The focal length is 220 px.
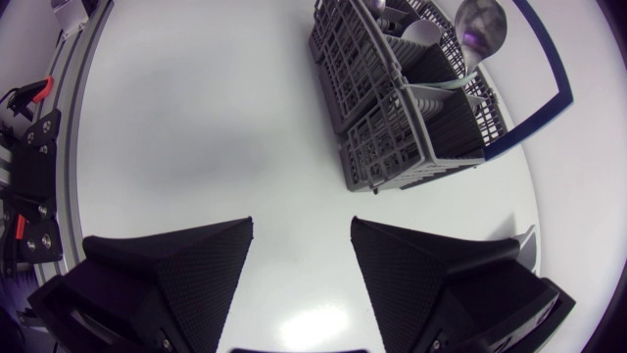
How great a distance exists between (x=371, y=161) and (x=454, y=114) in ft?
0.286

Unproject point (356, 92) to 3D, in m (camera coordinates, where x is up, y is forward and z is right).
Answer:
(0.058, 0.170, 0.042)

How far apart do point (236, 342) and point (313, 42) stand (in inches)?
13.61

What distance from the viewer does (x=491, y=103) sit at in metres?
0.166

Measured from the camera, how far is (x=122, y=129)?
177 mm

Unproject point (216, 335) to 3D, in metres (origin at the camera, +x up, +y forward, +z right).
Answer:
(-0.070, 0.066, -0.036)

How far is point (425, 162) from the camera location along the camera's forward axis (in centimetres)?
11.5

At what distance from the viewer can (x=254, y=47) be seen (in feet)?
0.799

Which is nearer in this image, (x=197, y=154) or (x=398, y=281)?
(x=398, y=281)

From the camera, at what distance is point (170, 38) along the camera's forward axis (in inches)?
8.66

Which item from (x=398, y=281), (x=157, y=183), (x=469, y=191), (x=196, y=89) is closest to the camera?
(x=398, y=281)

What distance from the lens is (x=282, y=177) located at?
8.17 inches

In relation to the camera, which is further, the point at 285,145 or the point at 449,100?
the point at 285,145

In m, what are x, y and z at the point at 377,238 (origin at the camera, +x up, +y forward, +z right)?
(-0.029, 0.081, 0.029)

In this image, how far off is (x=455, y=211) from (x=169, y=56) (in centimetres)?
42.4

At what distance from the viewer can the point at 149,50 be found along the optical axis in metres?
0.208

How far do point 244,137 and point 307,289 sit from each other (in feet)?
0.511

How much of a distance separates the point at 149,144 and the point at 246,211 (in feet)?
0.392

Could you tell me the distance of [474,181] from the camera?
0.282m

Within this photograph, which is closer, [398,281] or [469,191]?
[398,281]

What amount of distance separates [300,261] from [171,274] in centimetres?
15.8

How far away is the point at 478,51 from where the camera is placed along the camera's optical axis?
4.44 inches

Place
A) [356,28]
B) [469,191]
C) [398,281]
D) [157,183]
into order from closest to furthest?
[398,281] < [356,28] < [157,183] < [469,191]
